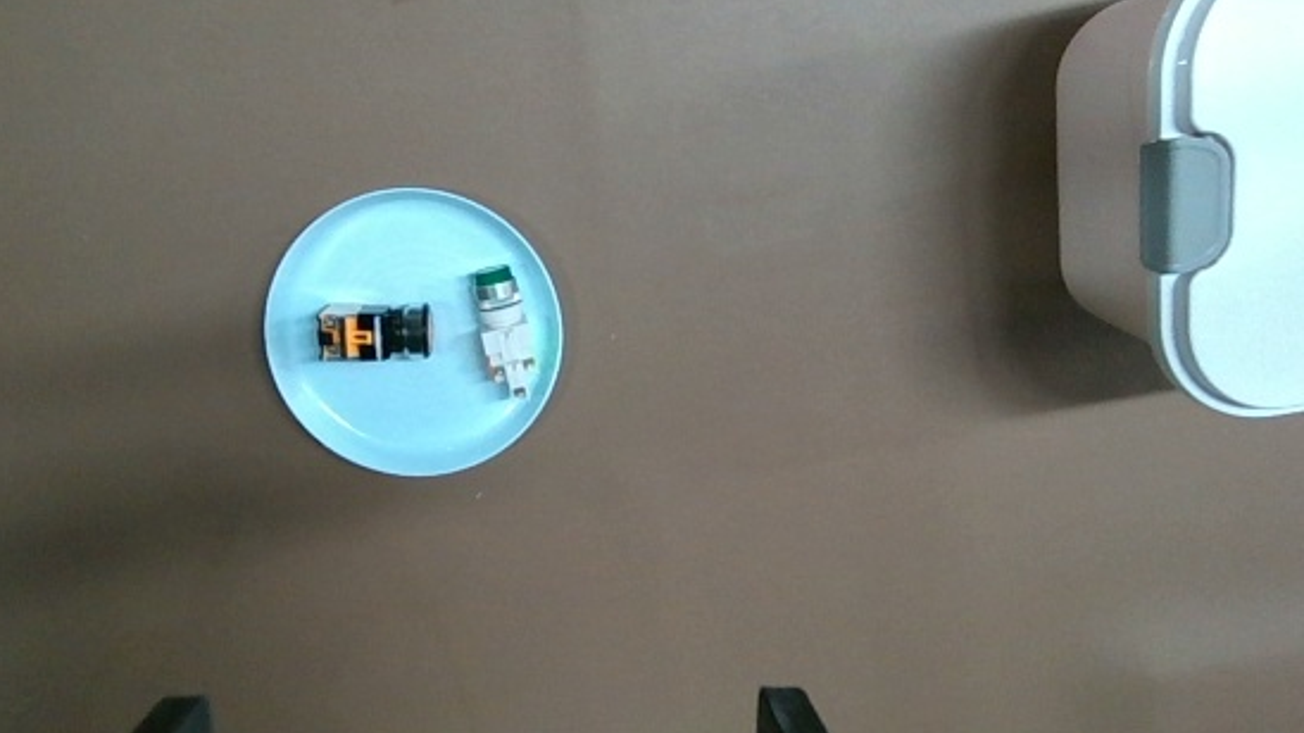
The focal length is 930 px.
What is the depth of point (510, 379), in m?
0.566
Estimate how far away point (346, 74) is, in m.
0.550
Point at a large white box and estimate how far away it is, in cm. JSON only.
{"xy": [1231, 208], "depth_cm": 43.5}
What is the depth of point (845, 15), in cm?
55.1
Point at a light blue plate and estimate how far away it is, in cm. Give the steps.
Location: (405, 446)
Opposite edges: (262, 333), (562, 333)
Size in the image = 562 - 262 = 300 px
True size ≈ 18.8 cm
Distance from the camera = focal length · true size / size in the image = 930 · 18.8 / 300 = 58.3 cm
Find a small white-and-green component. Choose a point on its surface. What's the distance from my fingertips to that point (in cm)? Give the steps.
Where the fingertips would meet: pixel (492, 711), depth ≈ 16.4 cm
Small white-and-green component: pixel (508, 322), depth ≈ 56.1 cm
Forward = object depth - fingertip depth = 56.1 - 16.4 = 39.7 cm
Right of the fingertips ≈ -1.5 cm
Down from the fingertips ≈ -8.7 cm
Total distance = √(forward² + right² + down²) = √(39.7² + (-1.5)² + (-8.7)²) = 40.7 cm
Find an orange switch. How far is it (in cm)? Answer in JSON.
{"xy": [372, 331], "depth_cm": 56.0}
